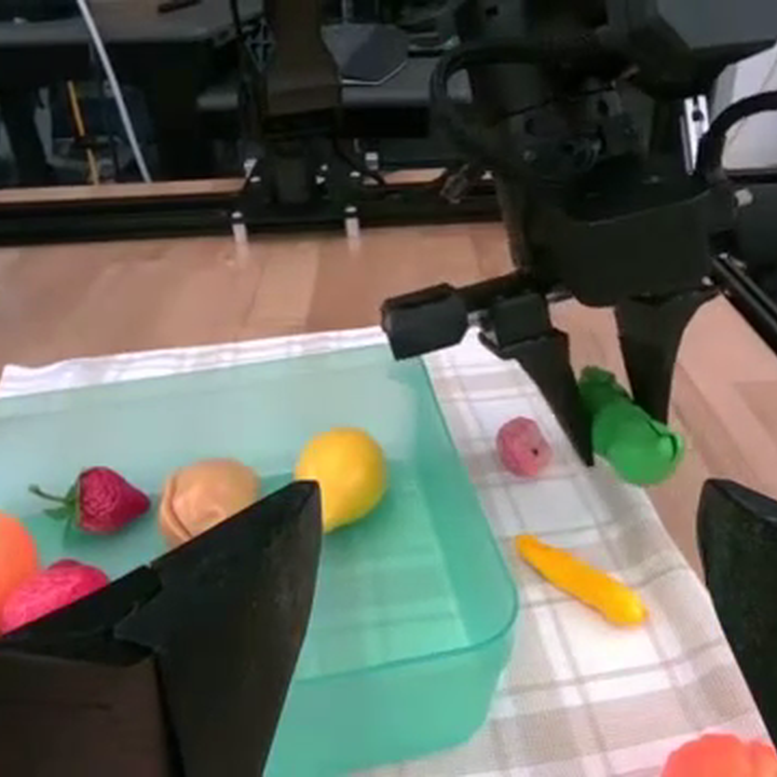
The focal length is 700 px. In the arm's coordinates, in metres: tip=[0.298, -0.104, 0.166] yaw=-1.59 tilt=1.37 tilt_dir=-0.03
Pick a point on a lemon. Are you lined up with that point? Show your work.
Lemon: at (344, 473)
Spot straight below the gripper: below the image
Offset right in the image ≈ -0.054 m
Offset up in the image ≈ 0.176 m
Image right, in the arm's axes = (cos(yaw), sin(yaw)) = (cos(-1.59), sin(-1.59)) = (-0.019, -1.000)
Image up, in the arm's axes = (-sin(yaw), cos(yaw)) = (1.000, -0.019)
Move = offset right × image right + offset up × image up = -0.054 × (-0.019, -1.000) + 0.176 × (1.000, -0.019) = (0.177, 0.051) m
New position = tip + move = (0.298, -0.104) + (0.177, 0.051) = (0.475, -0.053) m
Length of the move = √(0.177² + 0.051²) = 0.184 m
Lined up (within 0.02 m)? 0.184 ≥ 0.02, so no
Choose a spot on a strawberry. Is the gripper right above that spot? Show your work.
Strawberry: at (104, 501)
Spot straight below the gripper: below the image
Offset right in the image ≈ -0.168 m
Offset up in the image ≈ 0.173 m
Image right, in the arm's axes = (cos(yaw), sin(yaw)) = (cos(-1.59), sin(-1.59)) = (-0.019, -1.000)
Image up, in the arm's axes = (-sin(yaw), cos(yaw)) = (1.000, -0.019)
Move = offset right × image right + offset up × image up = -0.168 × (-0.019, -1.000) + 0.173 × (1.000, -0.019) = (0.176, 0.165) m
New position = tip + move = (0.298, -0.104) + (0.176, 0.165) = (0.474, 0.061) m
Length of the move = √(0.176² + 0.165²) = 0.241 m
Lined up (within 0.02 m)? 0.241 ≥ 0.02, so no
